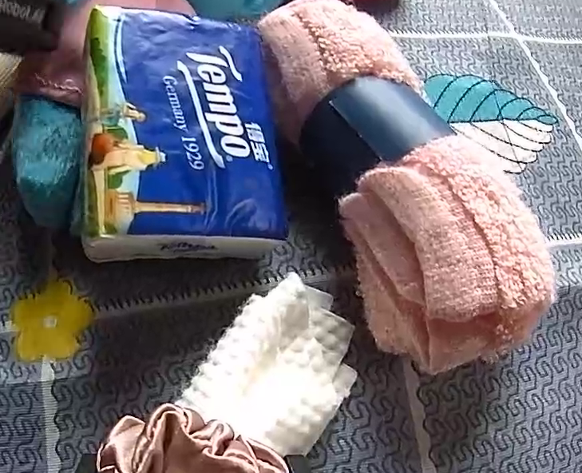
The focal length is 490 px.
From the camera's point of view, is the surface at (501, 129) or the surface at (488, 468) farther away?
surface at (501, 129)
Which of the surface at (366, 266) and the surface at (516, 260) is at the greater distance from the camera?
surface at (366, 266)
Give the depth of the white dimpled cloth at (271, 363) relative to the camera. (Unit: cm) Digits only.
12.2
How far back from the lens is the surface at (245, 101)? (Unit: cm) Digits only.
13.7
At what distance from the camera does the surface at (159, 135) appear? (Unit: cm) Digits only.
12.1
